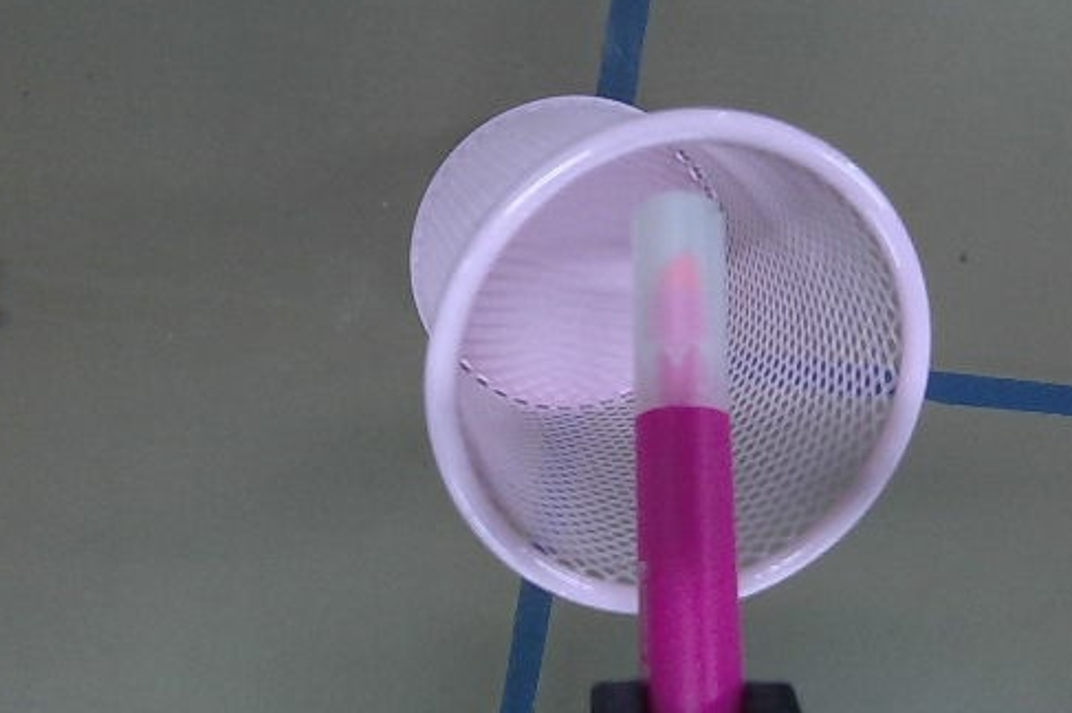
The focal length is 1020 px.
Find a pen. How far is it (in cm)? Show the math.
Position in the image: (690, 489)
Endpoints: (640, 553), (737, 547)
Span in pixels = sqrt((737 - 640)^2 + (553 - 547)^2) = 97 px
Physical span ≈ 1.5 cm
Distance = focal length * physical span / span in pixels = 1020 * 1.5 / 97 = 15.8 cm
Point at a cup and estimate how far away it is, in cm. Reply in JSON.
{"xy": [885, 322], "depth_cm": 18.6}
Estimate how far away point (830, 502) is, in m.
0.19
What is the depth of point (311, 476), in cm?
26.3
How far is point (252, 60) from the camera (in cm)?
22.8
